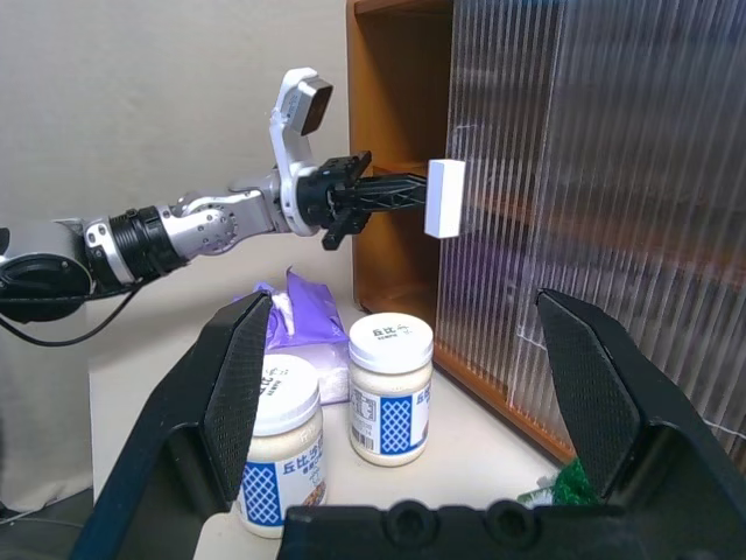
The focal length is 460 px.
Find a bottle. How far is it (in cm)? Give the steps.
Pixel: (389, 343)
Endpoints: (391, 313), (391, 466)
Size in pixels = 466 − 313 = 153 px
True size ≈ 10.2 cm
Distance = focal length × true size / size in pixels = 460 × 10.2 / 153 = 30.7 cm
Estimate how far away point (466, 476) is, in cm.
30.2
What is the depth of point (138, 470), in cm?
6.1
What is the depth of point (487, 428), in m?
0.34
